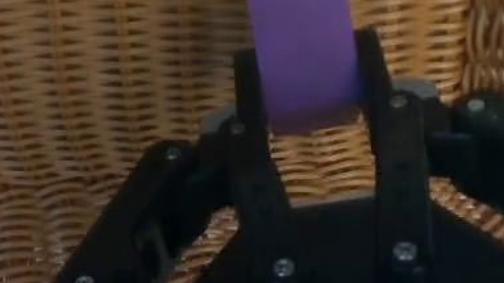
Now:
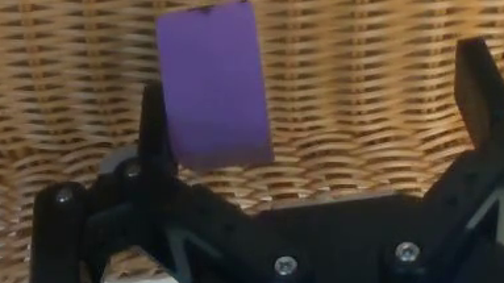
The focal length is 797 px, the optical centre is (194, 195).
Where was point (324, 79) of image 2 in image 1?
hidden
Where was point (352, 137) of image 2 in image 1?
[314, 167]
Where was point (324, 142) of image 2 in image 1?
[287, 172]
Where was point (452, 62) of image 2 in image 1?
hidden
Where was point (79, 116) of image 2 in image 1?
[52, 152]
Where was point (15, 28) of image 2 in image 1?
out of view
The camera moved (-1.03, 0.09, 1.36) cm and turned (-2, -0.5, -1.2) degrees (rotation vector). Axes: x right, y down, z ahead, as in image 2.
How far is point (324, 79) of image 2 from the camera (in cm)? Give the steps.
In image 1: hidden, so can't triangulate
Estimated depth ~ 31.8 cm
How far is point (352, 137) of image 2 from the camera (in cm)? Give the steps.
In image 1: (314, 167)
Lens distortion: small
With the camera's turn undone = (314, 167) rotated by (2, 0.5, 1.2) degrees = (322, 142)
Shift in x = 322 - 352 = -30 px
Pixels from centre = 322 - 194 = 128 px
Depth = (focal length * move right - pixels from centre * move ahead) / shift = (797 * (-1.03) - 128 * 1.36) / (-30) = (-820.91 - 174.08) / (-30) = -994.99 / (-30) = 33.2 cm
